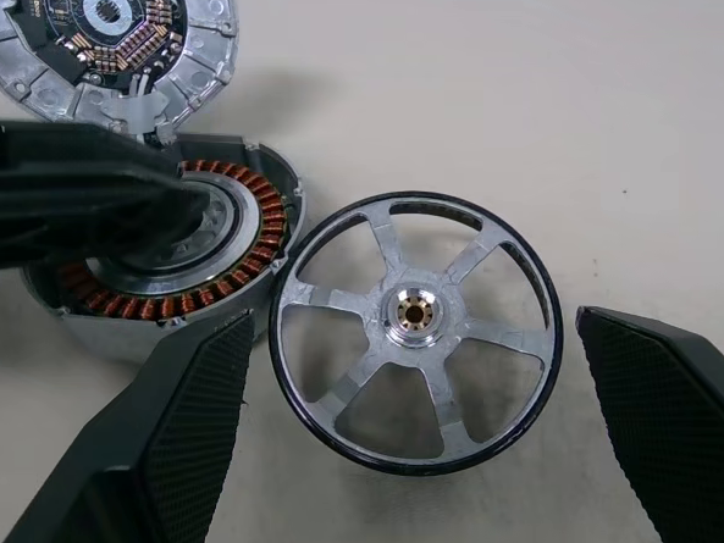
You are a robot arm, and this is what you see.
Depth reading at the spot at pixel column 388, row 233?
around 0.148m

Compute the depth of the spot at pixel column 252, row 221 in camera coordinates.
around 0.166m

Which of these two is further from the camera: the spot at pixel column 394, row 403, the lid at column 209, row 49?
the lid at column 209, row 49

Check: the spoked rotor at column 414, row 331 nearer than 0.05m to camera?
no

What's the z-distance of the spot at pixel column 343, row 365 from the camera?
around 0.155m

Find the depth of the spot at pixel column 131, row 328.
around 0.143m

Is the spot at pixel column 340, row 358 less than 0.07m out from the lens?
no

